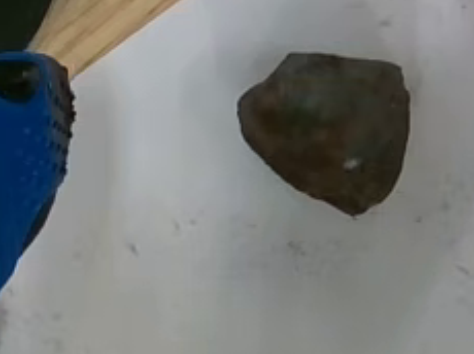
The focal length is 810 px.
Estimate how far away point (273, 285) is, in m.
0.143
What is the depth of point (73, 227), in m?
0.143
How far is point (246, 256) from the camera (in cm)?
14.1
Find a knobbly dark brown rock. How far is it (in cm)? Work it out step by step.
Pixel: (326, 120)
Edge pixels: (239, 112), (405, 145)
Size in the image = √((405 − 239)² + (145 − 112)²) = 169 px
True size ≈ 2.5 cm
Depth = focal length × true size ÷ size in the image = 810 × 2.5 ÷ 169 = 12.0 cm
